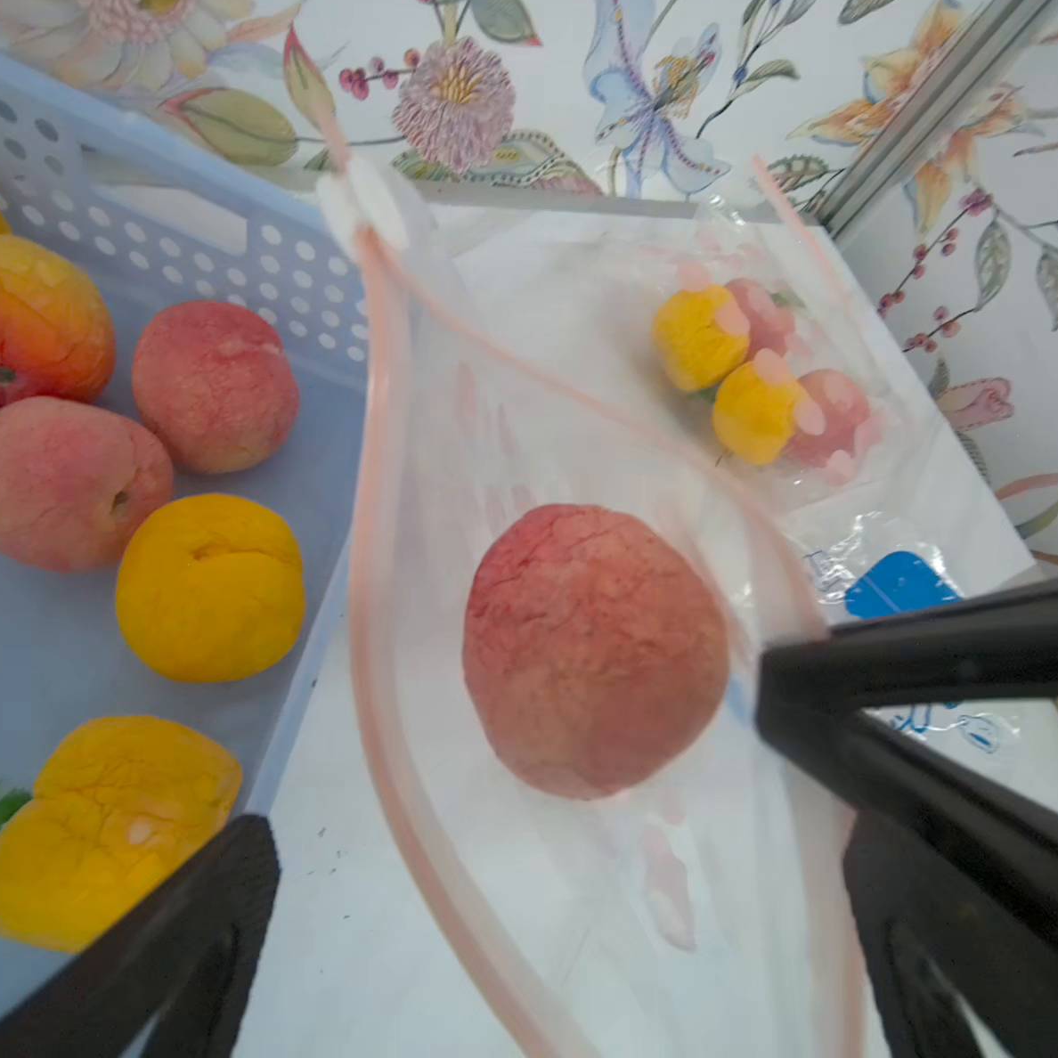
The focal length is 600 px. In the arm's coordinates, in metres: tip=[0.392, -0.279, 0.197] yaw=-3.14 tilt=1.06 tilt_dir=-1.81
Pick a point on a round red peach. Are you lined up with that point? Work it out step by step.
Round red peach: pixel (12, 332)
Going straight down, the gripper lands at: (382, 875)
Offset right in the image ≈ -0.167 m
Offset up in the image ≈ 0.158 m
Image right, in the arm's axes = (cos(yaw), sin(yaw)) = (cos(-3.14), sin(-3.14)) = (-1.000, -0.002)
Image up, in the arm's axes = (-sin(yaw), cos(yaw)) = (0.002, -1.000)
Move = offset right × image right + offset up × image up = -0.167 × (-1.000, -0.002) + 0.158 × (0.002, -1.000) = (0.167, -0.158) m
New position = tip + move = (0.392, -0.279) + (0.167, -0.158) = (0.559, -0.437) m
Length of the move = √(0.167² + (-0.158)²) = 0.230 m
Lined up (within 0.02 m)? 0.230 ≥ 0.02, so no
